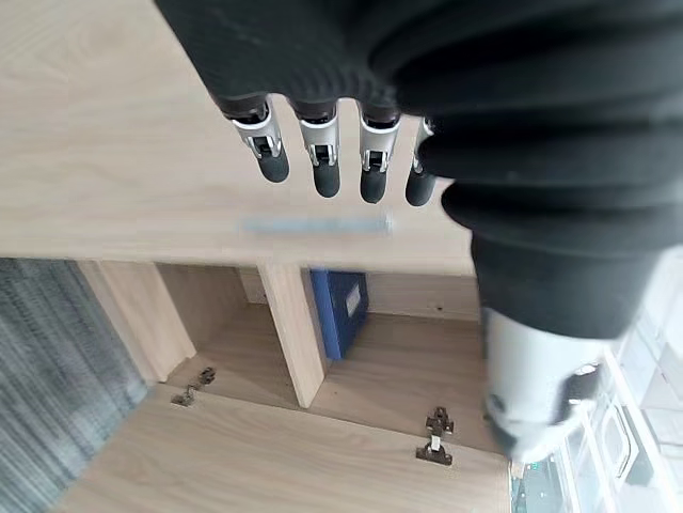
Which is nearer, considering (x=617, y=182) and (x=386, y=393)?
(x=617, y=182)

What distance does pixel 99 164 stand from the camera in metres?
0.328

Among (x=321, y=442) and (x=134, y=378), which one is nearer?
(x=321, y=442)

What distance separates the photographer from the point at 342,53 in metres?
0.063

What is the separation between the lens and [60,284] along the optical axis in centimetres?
64.4

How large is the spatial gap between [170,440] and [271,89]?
73.5 centimetres

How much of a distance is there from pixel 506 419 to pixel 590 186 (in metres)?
0.057

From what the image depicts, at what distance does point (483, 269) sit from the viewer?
67mm

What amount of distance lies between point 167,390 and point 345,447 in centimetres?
42.6

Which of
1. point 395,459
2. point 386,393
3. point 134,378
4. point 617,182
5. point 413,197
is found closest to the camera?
point 617,182

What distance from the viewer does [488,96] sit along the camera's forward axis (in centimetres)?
4.8

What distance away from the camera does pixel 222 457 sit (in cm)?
58.8

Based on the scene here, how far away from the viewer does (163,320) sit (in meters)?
0.765

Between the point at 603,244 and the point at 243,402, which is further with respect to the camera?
the point at 243,402

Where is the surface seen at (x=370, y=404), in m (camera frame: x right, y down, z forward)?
(0.040, 0.242, 0.616)

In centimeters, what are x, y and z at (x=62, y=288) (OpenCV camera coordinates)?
(-55.6, 2.8, 64.8)

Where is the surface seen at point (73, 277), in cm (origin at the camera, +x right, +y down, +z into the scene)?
(-54.5, 0.7, 66.1)

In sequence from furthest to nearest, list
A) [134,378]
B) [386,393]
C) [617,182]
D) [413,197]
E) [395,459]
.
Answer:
[134,378] → [386,393] → [395,459] → [413,197] → [617,182]

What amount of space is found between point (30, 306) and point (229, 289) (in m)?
0.417

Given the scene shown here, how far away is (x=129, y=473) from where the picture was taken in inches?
23.55

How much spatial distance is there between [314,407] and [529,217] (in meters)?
0.641

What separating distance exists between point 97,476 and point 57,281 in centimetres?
37.0

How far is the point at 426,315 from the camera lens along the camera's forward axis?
2.657 ft
